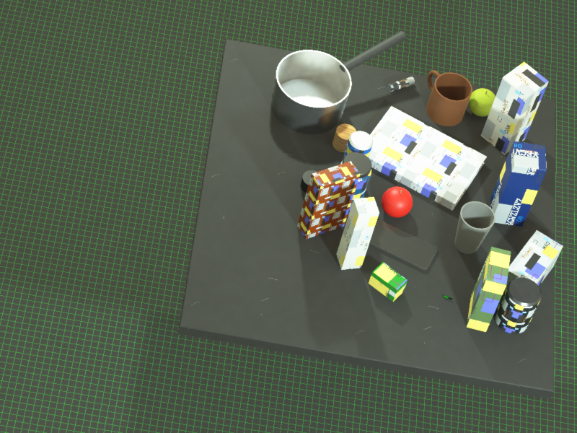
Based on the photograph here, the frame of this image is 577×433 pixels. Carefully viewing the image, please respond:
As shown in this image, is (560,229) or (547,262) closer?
(547,262)

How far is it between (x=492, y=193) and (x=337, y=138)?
14.39 inches

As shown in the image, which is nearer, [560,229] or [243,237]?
[243,237]

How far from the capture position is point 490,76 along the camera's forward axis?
543.3 centimetres

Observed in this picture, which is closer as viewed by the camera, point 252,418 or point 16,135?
point 252,418

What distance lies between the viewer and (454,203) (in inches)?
162.67

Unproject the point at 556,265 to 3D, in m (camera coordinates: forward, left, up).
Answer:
(5.044, -0.716, -0.132)

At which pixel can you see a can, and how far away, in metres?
(518,305), 3.888 metres

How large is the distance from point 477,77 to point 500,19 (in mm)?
257

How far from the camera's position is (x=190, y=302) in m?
3.882

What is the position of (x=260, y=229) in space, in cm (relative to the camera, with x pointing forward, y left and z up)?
(402.7, 6.1, -2.8)

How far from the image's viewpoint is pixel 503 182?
4081mm

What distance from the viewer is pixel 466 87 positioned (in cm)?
428.9

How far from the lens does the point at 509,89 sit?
4148 mm

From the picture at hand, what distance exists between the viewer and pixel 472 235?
4.016 meters

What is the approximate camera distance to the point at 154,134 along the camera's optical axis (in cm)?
509.1

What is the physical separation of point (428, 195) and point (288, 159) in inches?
12.45

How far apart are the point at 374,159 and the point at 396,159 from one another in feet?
0.162
